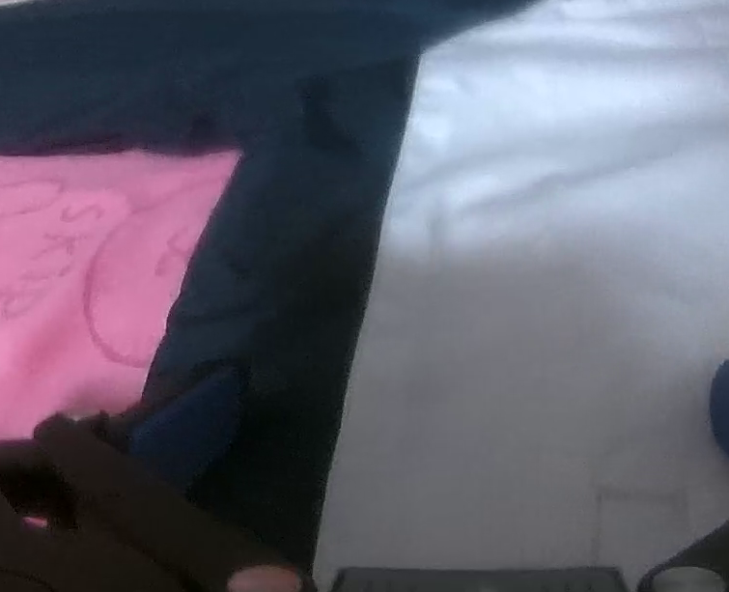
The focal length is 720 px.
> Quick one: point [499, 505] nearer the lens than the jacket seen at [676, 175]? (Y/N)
Y.
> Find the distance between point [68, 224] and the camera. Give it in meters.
0.207 m.
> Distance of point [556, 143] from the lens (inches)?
8.0 in.
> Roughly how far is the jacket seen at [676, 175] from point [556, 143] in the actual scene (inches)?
1.5 in.
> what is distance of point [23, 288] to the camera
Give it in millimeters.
187 mm.
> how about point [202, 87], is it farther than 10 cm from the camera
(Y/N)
Y.
